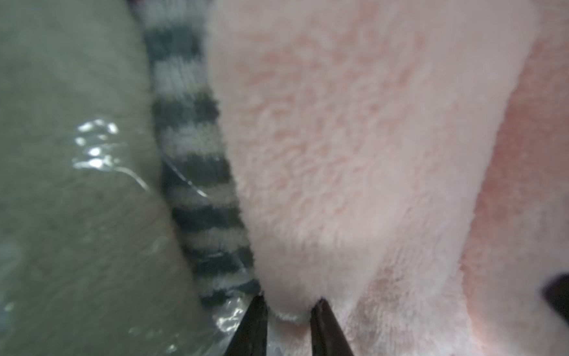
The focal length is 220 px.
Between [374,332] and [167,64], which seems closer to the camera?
[167,64]

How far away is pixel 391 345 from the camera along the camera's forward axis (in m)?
0.109

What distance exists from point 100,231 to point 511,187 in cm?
15.8

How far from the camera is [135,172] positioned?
0.236 ft

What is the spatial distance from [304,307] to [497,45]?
117 millimetres

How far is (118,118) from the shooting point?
0.203ft

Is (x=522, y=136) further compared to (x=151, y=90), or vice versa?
(x=522, y=136)

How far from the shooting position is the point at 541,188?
83 millimetres

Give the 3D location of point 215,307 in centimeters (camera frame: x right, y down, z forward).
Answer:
(-3.3, 5.7, 10.2)

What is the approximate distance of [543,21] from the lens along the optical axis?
76 mm

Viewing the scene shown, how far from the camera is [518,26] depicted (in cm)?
7.5

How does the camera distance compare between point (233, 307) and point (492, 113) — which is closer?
point (492, 113)

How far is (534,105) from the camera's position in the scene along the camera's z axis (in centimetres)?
8.0

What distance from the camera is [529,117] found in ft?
0.269

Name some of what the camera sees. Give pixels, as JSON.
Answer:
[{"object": "towel", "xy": [349, 141]}]

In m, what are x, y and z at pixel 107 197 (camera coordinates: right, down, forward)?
(-0.056, 0.006, 0.069)

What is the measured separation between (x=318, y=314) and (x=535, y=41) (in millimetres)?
122
